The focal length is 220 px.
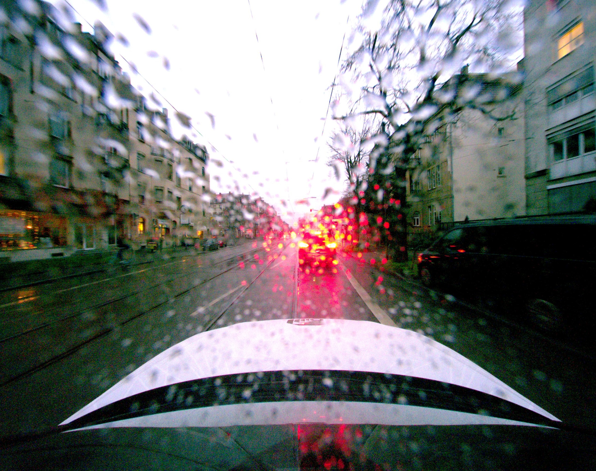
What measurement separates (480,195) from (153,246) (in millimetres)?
32241

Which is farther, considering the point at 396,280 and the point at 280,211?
the point at 280,211

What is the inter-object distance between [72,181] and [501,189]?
3731cm

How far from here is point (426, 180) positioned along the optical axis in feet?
83.9

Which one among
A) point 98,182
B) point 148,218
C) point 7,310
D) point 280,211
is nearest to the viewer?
point 7,310

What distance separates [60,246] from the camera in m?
19.6

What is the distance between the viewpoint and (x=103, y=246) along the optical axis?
1959 cm

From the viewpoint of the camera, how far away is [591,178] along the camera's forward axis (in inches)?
440

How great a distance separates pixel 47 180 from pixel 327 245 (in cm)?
1977

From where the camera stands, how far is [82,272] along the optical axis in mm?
10485

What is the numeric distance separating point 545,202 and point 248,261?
1798 cm

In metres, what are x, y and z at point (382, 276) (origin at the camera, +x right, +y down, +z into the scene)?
(3.04, 1.58, 8.39)

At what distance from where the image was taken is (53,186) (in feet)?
52.1

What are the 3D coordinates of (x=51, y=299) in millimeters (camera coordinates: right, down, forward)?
(-6748, 1741, 5998)

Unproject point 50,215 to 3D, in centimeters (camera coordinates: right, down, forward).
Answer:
(-1817, -130, 1613)

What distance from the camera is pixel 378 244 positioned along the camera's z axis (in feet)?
81.1

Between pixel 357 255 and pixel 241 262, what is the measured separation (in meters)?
8.53

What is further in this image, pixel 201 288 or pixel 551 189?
pixel 551 189

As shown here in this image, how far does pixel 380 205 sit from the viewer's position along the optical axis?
24.9 metres

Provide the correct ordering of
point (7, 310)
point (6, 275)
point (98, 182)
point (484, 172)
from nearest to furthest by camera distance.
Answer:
point (7, 310)
point (6, 275)
point (98, 182)
point (484, 172)

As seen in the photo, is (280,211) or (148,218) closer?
(148,218)

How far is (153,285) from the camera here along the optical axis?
23.7 feet

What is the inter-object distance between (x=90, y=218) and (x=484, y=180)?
119ft
